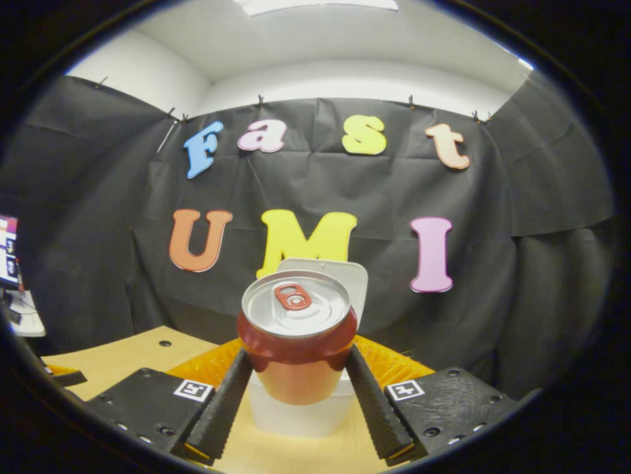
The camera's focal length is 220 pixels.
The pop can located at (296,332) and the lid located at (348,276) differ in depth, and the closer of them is the pop can.
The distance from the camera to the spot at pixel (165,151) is 83.1 cm.
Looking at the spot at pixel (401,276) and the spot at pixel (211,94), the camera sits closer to the spot at pixel (401,276).
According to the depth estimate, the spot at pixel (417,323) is 63.5 cm from the camera.
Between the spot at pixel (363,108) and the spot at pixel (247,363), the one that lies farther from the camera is the spot at pixel (363,108).
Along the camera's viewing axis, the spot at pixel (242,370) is 9.1 cm out.
